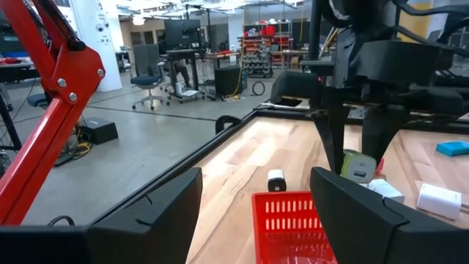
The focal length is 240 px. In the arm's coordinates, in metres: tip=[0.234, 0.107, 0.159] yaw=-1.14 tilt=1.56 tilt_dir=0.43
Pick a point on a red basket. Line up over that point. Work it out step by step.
Red basket: pixel (290, 237)
Where the gripper would land: below the picture
Error right in the picture ~ 0.046 m
Error up in the picture ~ 0.139 m
Picture right, in the arm's axes = (cos(yaw), sin(yaw)) = (cos(-1.14), sin(-1.14)) = (0.418, -0.909)
Picture up, in the arm's axes = (-sin(yaw), cos(yaw)) = (0.909, 0.418)
Move = error right * picture right + error up * picture up = 0.046 * (0.418, -0.909) + 0.139 * (0.909, 0.418) = (0.146, 0.016) m
Target = tip + move = (0.234, 0.107) + (0.146, 0.016) = (0.380, 0.123) m
Distance to move = sqrt(0.146**2 + 0.016**2) = 0.147 m
Lined up to begin with (within 0.02 m)? 0.147 >= 0.02, so no
